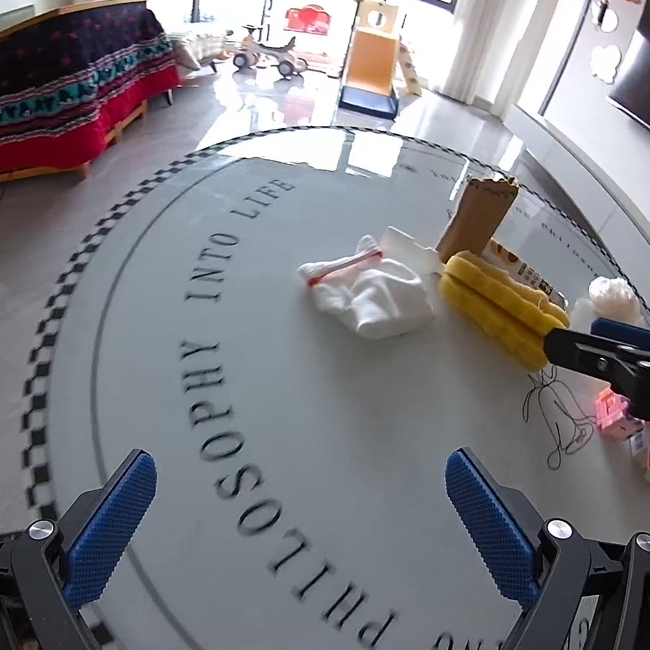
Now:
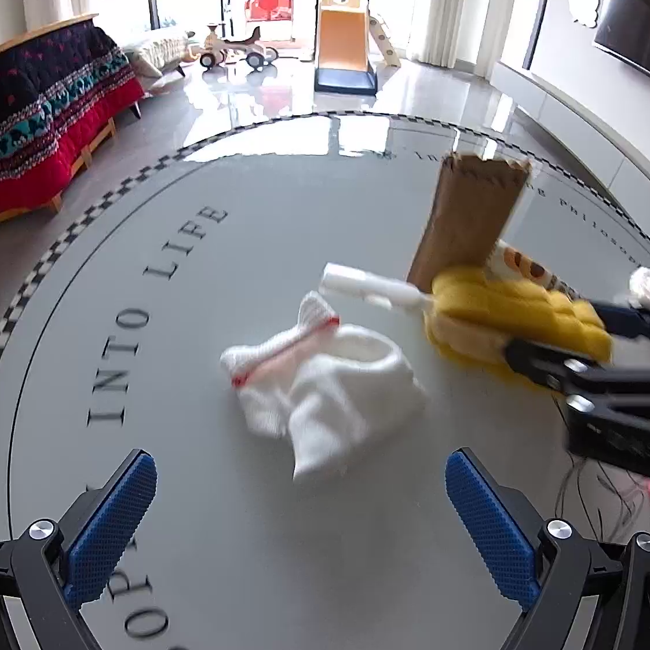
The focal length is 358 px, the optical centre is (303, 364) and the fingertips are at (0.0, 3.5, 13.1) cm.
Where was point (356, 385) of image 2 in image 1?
[395, 288]
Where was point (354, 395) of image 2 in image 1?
[394, 294]
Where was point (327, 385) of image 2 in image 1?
[379, 282]
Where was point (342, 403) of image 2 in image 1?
[388, 295]
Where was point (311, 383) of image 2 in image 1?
[368, 281]
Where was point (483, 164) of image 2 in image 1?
[495, 185]
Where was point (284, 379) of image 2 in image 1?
[347, 282]
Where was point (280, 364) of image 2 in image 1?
[345, 272]
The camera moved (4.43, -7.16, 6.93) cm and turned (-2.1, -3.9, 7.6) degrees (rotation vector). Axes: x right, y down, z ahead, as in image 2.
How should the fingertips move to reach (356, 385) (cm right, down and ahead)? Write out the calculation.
Same point in image 1: (395, 288)
Lens distortion: small
Corrected for the turn = (395, 288) rotated by (2.1, 3.9, -7.6) degrees = (410, 259)
Shift in y = 259 - 385 = -126 px
Pixels from centre = 259 - 364 = -105 px
Depth = (focal length * move down - pixels from centre * move ahead) / shift = (358 * (-7.16) - (-105) * 6.93) / (-126) = (-2563.28 - (-727.65)) / (-126) = -1835.63 / (-126) = 14.6 cm
Right of the camera = (x - centre x) * depth / focal length = (356 - 303) * 14.6 / 358 = 2.2 cm
Down from the camera = (y - centre y) * depth / focal length = (385 - 364) * 14.6 / 358 = 0.9 cm
Offset = (right, down, depth) - fingertips = (2.2, 0.9, 14.6) - (0.0, 3.5, 13.1) = (2.2, -2.6, 1.5) cm
Between the fingers? no
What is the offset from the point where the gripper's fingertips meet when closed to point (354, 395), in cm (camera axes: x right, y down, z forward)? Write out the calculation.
Same point in image 1: (394, 294)
Lens distortion: small
Corrected for the turn = (394, 294) rotated by (2.1, 3.9, -7.6) degrees = (410, 265)
Shift in y = 265 - 395 = -130 px
Pixels from centre = 265 - 364 = -99 px
Depth = (focal length * move down - pixels from centre * move ahead) / shift = (358 * (-7.16) - (-99) * 6.93) / (-130) = (-2563.28 - (-686.07)) / (-130) = -1877.21 / (-130) = 14.4 cm
Right of the camera = (x - centre x) * depth / focal length = (354 - 303) * 14.4 / 358 = 2.1 cm
Down from the camera = (y - centre y) * depth / focal length = (395 - 364) * 14.4 / 358 = 1.2 cm
Offset = (right, down, depth) - fingertips = (2.1, 1.2, 14.4) - (0.0, 3.5, 13.1) = (2.1, -2.3, 1.3) cm
Between the fingers? no
